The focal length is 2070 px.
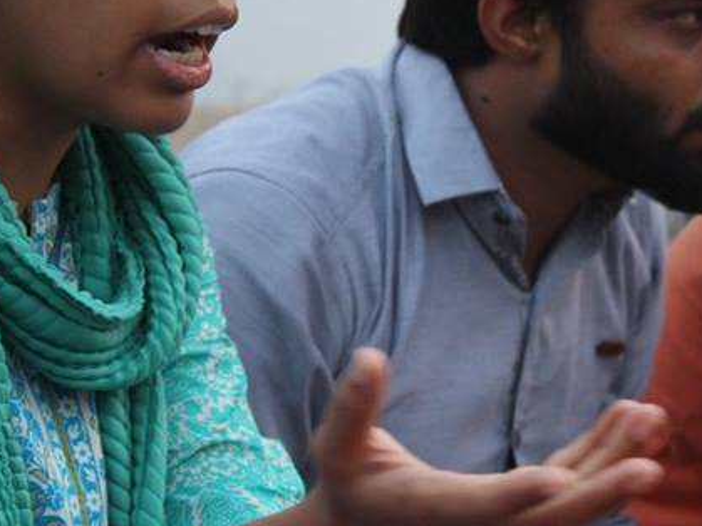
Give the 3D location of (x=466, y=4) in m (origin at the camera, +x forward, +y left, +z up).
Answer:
(3.13, -0.18, 0.39)

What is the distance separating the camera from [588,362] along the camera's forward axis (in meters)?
3.19

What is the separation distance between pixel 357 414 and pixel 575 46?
1.76 metres

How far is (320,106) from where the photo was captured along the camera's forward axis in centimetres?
300

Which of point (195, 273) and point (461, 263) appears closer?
point (195, 273)

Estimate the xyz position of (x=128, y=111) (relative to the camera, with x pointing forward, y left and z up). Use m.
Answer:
(2.13, 0.23, 0.16)

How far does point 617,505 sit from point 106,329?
2.63ft

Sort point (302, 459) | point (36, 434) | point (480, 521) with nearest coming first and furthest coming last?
point (480, 521), point (36, 434), point (302, 459)

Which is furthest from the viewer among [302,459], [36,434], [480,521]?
[302,459]

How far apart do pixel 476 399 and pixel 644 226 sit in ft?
1.64

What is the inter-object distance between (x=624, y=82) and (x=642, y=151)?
0.11 meters

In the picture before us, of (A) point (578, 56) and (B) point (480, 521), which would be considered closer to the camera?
(B) point (480, 521)

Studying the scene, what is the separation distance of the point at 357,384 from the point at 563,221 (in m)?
1.81

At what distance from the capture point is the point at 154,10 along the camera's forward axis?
2116mm

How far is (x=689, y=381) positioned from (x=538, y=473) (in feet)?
6.65

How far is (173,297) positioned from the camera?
2.25 metres

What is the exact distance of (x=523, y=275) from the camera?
3.04m

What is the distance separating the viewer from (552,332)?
309 centimetres

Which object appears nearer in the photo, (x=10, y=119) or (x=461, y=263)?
(x=10, y=119)

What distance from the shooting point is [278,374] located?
110 inches

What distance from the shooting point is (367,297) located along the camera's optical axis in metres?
2.90

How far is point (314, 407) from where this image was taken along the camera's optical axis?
2.86 meters

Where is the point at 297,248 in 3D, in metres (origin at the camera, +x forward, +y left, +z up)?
(2.81, 0.07, 0.02)
